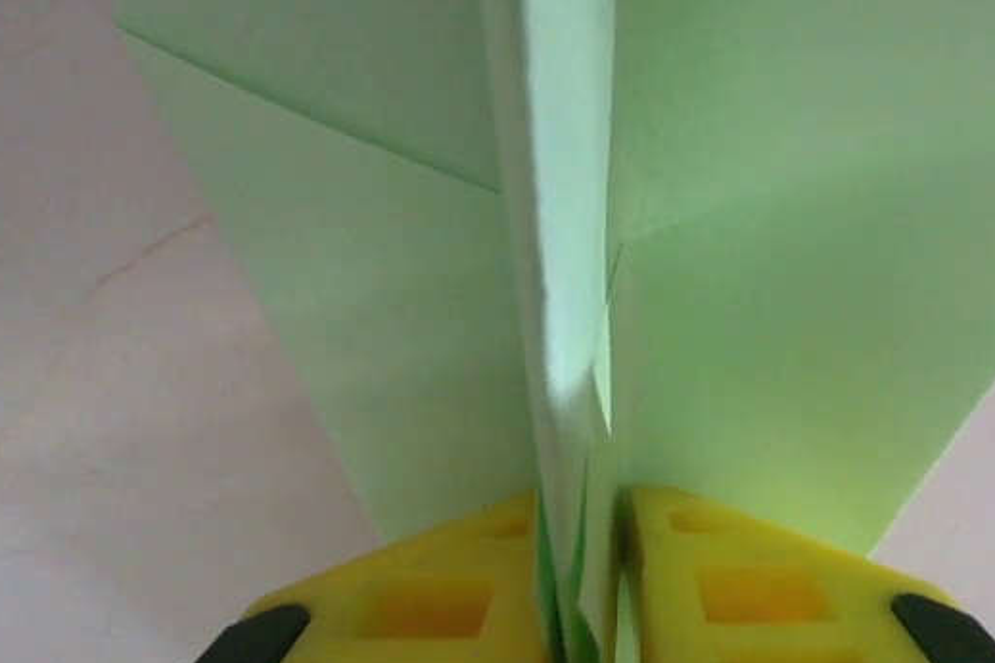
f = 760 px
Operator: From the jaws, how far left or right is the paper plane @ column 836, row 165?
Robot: 2.6 cm to the right
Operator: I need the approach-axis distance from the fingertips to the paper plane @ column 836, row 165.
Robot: 1.1 cm
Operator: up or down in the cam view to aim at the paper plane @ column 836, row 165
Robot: up
